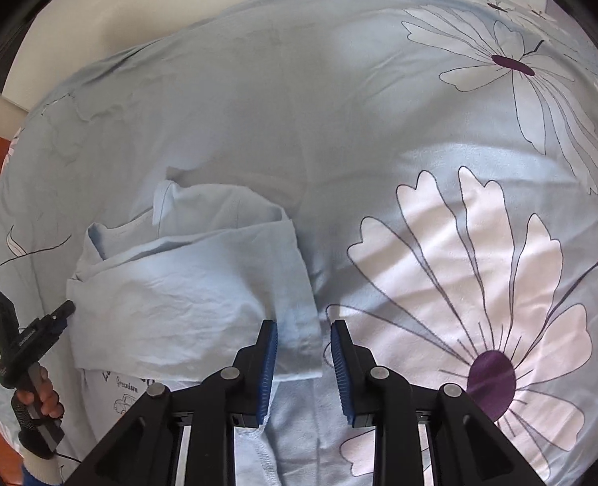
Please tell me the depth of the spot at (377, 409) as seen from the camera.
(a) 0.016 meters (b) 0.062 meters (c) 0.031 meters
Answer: (b)
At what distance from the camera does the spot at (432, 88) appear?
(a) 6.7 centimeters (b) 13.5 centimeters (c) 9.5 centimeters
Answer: (b)
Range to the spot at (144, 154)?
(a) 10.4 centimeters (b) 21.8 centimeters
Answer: (b)
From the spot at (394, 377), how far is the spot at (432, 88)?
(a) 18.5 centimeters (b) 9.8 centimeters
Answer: (a)
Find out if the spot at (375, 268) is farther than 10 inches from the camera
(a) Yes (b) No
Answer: (b)
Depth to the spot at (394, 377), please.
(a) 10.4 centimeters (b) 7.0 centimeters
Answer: (b)
